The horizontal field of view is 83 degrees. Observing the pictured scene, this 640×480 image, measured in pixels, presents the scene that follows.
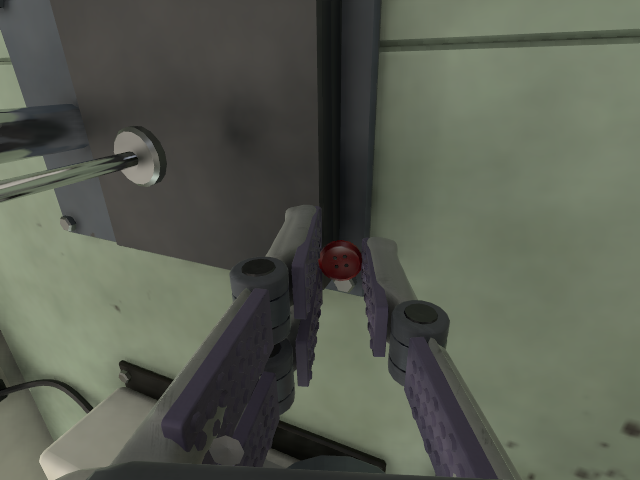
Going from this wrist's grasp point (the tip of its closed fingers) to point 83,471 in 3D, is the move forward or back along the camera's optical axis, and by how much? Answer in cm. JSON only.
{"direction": "back", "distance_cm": 8.6}

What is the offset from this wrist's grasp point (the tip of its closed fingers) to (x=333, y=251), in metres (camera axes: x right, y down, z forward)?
(-0.002, -0.010, 0.012)

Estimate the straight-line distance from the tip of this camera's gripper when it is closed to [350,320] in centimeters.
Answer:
9.5

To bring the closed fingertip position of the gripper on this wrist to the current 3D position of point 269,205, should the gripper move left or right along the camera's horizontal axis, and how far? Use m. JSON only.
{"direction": "left", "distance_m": 0.032}

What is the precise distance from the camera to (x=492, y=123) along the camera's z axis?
14.9 centimetres

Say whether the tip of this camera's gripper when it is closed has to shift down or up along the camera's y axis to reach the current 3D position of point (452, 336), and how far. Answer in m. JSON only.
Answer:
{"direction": "down", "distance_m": 0.038}

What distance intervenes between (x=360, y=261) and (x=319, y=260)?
0.016 m

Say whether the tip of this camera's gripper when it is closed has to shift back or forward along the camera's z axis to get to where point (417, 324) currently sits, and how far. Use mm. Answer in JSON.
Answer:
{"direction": "back", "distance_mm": 40}

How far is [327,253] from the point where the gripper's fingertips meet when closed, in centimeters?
1.6

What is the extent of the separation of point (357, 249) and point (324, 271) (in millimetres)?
16

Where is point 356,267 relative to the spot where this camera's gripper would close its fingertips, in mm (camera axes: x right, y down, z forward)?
(7, -3, 14)

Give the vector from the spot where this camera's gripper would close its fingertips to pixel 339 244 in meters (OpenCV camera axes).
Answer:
(0.000, -0.012, 0.010)

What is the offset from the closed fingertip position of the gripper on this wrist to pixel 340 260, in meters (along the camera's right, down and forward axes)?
(0.000, -0.006, 0.014)

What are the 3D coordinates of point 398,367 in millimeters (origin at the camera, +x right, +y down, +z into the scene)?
(21, 34, 98)

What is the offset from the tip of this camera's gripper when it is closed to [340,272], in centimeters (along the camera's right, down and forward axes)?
(0.1, -0.1, 1.6)

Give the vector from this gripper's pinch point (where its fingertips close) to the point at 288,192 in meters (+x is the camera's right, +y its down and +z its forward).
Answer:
(-0.022, -0.036, 0.034)

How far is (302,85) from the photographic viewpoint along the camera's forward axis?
143mm

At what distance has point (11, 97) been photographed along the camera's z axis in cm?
26.3

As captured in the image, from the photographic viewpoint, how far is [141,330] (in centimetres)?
31.7

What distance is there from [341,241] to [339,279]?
0.055ft
